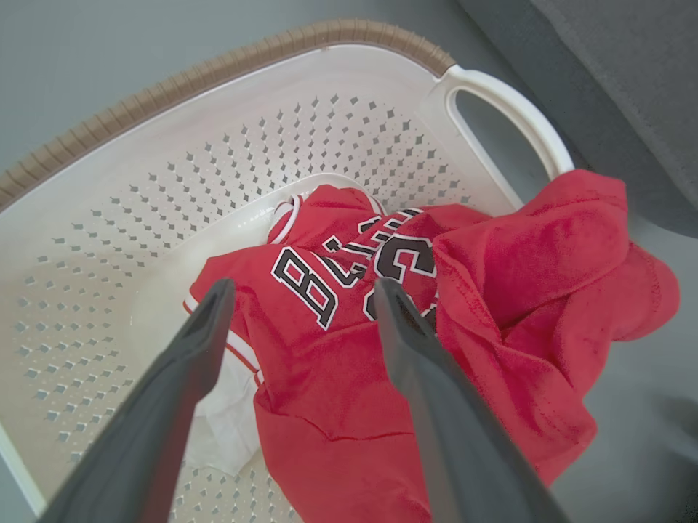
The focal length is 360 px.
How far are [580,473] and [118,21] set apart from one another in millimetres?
623

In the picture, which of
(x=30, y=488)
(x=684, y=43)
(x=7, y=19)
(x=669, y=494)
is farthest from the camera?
(x=669, y=494)

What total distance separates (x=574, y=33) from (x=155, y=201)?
312 mm

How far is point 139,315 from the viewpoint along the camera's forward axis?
0.887ft

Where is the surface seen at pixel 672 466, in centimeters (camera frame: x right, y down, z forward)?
(32.2, 20.4, 35.9)

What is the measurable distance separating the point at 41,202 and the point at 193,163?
92 millimetres

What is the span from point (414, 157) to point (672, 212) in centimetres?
21.0

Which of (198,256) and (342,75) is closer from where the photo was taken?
(342,75)

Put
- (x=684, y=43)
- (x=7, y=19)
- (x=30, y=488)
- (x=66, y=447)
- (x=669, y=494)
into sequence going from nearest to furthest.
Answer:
1. (x=30, y=488)
2. (x=66, y=447)
3. (x=684, y=43)
4. (x=7, y=19)
5. (x=669, y=494)

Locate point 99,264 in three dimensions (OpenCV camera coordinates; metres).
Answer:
(-0.176, 0.001, 0.228)

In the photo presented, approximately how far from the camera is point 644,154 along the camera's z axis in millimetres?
273

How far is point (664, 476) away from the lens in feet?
1.167

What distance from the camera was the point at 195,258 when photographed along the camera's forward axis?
28.2 centimetres

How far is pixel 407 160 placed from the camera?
0.803 feet

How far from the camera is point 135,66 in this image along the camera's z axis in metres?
0.298

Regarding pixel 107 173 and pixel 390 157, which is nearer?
pixel 107 173

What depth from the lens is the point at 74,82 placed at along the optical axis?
279 millimetres

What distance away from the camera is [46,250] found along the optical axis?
0.612ft

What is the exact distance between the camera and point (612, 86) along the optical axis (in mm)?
263

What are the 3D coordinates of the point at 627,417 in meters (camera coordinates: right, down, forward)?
(0.269, 0.151, 0.355)

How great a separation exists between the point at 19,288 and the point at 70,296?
0.133 ft

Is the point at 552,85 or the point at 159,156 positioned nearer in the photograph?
the point at 159,156

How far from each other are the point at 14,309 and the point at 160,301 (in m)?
0.106
